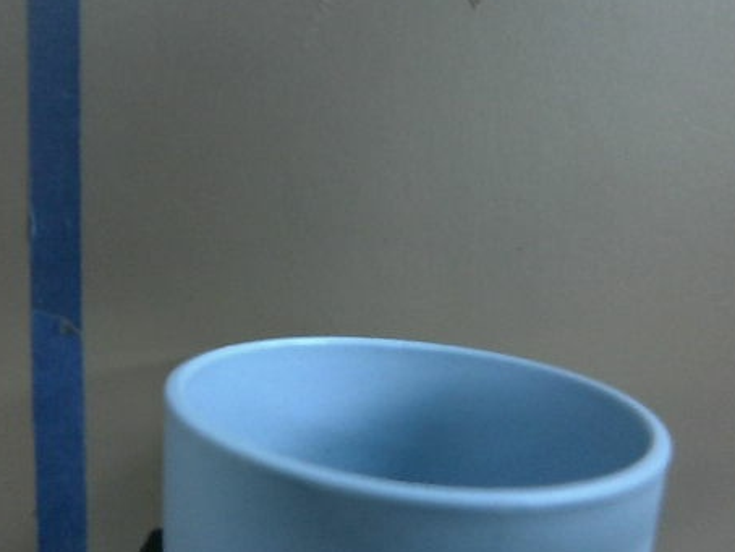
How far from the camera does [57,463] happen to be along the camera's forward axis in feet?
0.496

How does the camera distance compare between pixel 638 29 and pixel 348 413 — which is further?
pixel 638 29

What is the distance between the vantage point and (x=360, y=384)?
6.62 inches

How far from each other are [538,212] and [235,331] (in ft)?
0.257

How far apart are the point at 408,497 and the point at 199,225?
0.082 meters

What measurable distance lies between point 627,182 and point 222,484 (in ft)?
0.435

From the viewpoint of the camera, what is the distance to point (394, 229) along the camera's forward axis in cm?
17.3

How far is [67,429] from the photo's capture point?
5.96 inches

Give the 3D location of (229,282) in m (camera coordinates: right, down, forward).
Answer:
(-0.030, 0.001, 0.161)

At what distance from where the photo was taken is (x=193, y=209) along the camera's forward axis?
0.157m

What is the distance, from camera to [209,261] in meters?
0.159

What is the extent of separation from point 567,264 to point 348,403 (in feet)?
0.217

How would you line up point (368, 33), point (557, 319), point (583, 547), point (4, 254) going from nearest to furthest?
1. point (583, 547)
2. point (4, 254)
3. point (368, 33)
4. point (557, 319)

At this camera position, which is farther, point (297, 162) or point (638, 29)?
point (638, 29)

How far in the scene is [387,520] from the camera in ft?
0.317

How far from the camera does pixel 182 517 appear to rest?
0.117m

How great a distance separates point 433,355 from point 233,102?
72 millimetres

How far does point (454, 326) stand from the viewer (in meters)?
0.180

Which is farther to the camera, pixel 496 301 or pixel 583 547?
pixel 496 301

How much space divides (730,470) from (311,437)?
12.5 cm

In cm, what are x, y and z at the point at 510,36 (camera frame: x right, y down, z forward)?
(3.3, -5.6, 17.8)

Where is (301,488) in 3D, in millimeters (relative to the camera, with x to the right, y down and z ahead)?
(-9, 28, 98)

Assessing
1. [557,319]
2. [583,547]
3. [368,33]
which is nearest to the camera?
[583,547]
